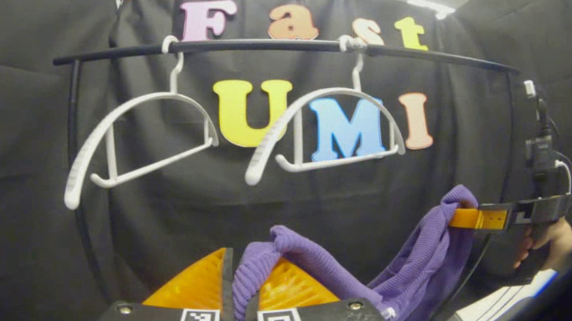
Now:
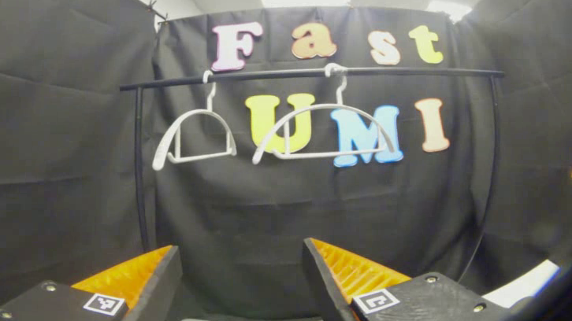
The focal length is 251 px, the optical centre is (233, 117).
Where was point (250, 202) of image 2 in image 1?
[217, 204]
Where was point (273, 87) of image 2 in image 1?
[245, 72]
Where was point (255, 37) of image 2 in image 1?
[228, 15]
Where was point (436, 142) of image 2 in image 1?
[420, 139]
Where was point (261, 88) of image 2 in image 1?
[233, 72]
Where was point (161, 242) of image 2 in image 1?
[118, 248]
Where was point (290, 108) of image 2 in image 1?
[264, 96]
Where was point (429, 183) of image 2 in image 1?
[411, 184]
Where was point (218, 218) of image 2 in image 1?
[180, 221]
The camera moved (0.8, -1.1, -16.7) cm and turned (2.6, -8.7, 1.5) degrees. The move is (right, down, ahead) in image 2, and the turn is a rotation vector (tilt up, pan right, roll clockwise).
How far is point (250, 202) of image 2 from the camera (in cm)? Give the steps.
Same point in image 1: (217, 204)
Lens distortion: too large to triangulate
Depth by eye ≈ 106.9 cm
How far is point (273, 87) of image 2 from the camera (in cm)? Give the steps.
Same point in image 1: (245, 72)
Lens distortion: too large to triangulate
Depth by eye ≈ 119.1 cm
